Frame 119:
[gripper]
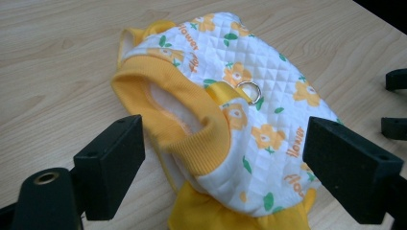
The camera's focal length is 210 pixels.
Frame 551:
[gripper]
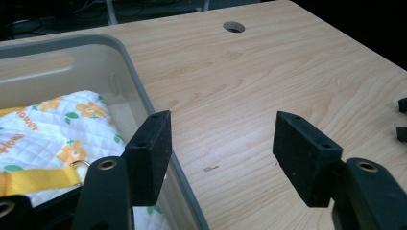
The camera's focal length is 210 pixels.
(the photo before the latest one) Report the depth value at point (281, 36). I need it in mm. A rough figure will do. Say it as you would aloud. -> Two hundred seventy-one millimetres.
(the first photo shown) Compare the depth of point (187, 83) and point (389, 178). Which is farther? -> Point (187, 83).
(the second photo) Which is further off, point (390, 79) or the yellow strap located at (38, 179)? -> Point (390, 79).
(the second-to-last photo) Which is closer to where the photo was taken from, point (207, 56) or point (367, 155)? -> Point (367, 155).
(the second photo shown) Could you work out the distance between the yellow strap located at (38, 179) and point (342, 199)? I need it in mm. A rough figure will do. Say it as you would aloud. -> Two hundred fifteen millimetres.
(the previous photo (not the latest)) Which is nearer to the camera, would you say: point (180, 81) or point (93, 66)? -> Point (180, 81).
